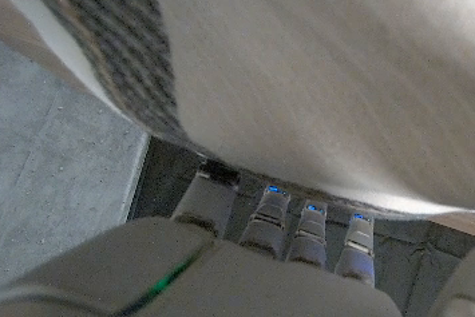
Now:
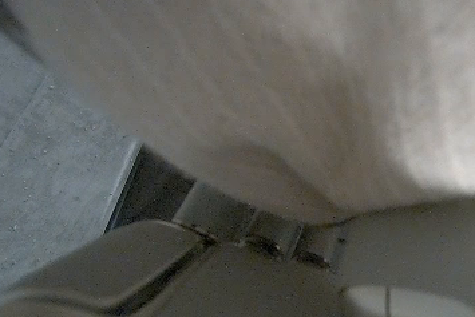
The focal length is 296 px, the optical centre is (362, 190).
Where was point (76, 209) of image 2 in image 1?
[95, 219]
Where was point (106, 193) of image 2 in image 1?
[119, 201]
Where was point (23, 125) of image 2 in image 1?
[40, 145]
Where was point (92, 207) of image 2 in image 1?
[109, 217]
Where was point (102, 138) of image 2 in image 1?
[110, 150]
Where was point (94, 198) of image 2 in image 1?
[109, 208]
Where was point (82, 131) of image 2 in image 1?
[91, 145]
